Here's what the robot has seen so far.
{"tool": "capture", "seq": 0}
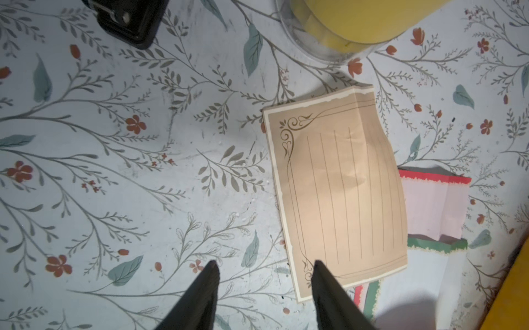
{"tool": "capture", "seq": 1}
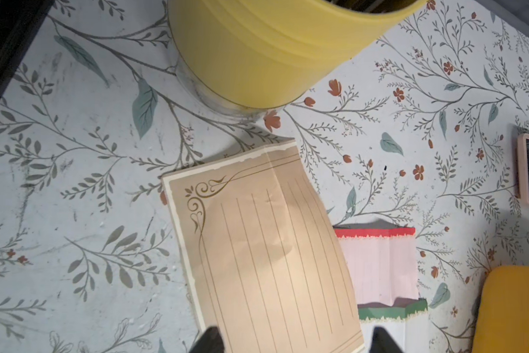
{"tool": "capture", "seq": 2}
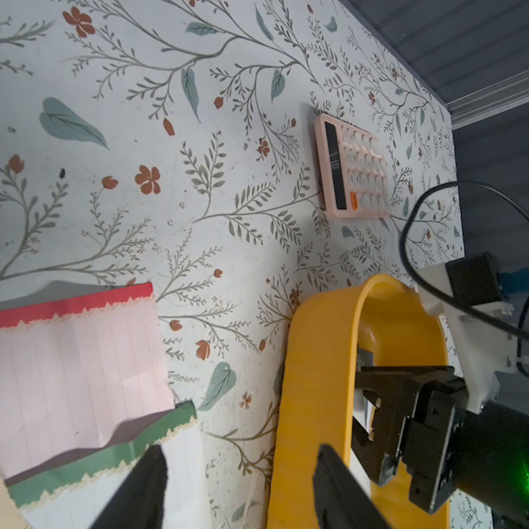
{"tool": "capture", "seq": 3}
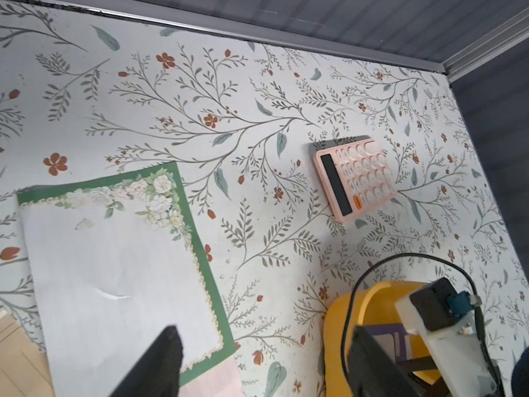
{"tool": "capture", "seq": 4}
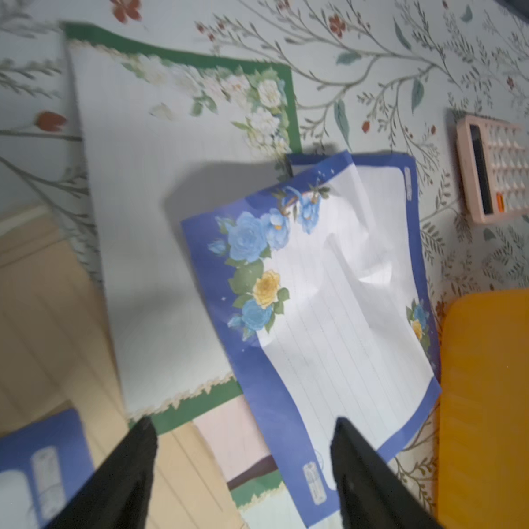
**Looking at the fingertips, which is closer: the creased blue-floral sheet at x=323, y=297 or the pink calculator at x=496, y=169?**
The creased blue-floral sheet.

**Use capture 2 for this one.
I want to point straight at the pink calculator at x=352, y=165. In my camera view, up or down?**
Up.

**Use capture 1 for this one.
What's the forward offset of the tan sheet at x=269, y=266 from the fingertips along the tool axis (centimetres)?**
About 11cm.

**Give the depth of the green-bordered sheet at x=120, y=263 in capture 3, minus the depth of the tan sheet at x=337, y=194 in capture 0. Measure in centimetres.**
7cm.

